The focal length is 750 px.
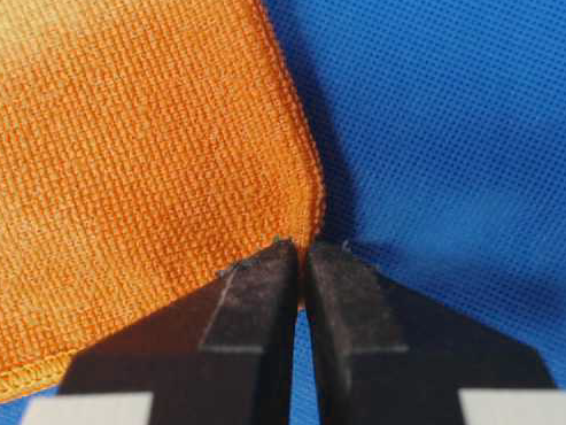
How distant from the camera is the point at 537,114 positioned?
0.164 metres

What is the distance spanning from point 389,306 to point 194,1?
0.292ft

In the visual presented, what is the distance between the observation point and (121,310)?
0.168m

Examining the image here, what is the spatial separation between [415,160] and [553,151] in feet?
0.100

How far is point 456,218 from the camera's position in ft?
0.550

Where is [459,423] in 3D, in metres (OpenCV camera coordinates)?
(0.019, 0.022, 0.079)

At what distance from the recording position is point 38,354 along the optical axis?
17.0cm

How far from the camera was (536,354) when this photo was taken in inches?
3.62

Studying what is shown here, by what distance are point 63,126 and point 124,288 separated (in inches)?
1.49

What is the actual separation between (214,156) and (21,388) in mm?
69

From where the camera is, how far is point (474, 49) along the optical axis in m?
0.166

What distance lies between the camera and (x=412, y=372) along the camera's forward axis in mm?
89

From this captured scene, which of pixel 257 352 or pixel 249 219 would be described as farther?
pixel 249 219

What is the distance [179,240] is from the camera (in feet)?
0.539

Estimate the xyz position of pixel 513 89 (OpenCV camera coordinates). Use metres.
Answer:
(0.051, -0.027, 0.165)

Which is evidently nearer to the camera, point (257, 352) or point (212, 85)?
point (257, 352)

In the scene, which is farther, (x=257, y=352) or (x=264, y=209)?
(x=264, y=209)

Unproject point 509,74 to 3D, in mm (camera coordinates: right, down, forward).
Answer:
(50, -31, 165)

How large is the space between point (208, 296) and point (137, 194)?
0.054 m

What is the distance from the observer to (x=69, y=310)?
0.551 ft

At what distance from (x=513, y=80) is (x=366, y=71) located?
0.032 meters
